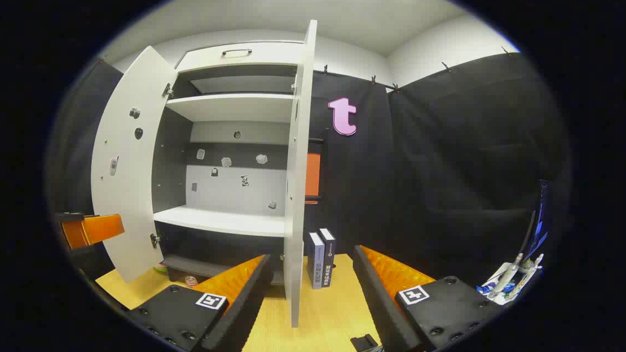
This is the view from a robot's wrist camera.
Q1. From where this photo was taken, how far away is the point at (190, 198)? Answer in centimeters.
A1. 61.3 centimeters

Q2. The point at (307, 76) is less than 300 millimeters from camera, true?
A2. yes

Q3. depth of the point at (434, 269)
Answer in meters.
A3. 0.672 meters

